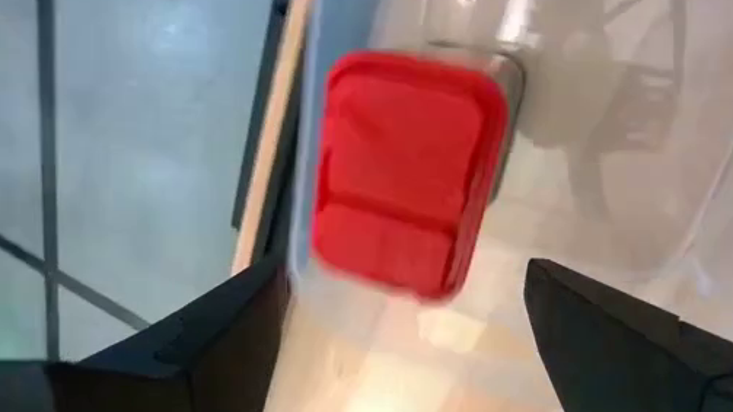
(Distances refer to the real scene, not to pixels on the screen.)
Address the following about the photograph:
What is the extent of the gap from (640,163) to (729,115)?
30 mm

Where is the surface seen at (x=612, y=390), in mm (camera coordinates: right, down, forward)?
(39, 29, 76)

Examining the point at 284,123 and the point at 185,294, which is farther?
the point at 185,294

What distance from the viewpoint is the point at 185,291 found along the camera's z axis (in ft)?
4.811

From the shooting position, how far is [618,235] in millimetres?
186

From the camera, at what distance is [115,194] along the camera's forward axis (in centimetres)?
143.0

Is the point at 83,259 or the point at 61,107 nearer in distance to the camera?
the point at 61,107

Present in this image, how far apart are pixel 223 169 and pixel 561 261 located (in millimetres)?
1158

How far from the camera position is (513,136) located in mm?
186

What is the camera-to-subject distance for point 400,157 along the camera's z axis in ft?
0.378

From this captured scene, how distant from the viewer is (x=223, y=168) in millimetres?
1249

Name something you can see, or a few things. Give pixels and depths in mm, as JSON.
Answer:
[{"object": "red block", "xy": [408, 172], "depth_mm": 116}]

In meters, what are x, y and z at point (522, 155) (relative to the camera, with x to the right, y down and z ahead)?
(0.061, -0.020, 0.188)

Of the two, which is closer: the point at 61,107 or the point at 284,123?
the point at 284,123

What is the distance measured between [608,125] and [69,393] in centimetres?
18.2

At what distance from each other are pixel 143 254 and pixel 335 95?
1.544 m

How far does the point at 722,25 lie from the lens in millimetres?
152

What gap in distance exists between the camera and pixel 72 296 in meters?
1.701
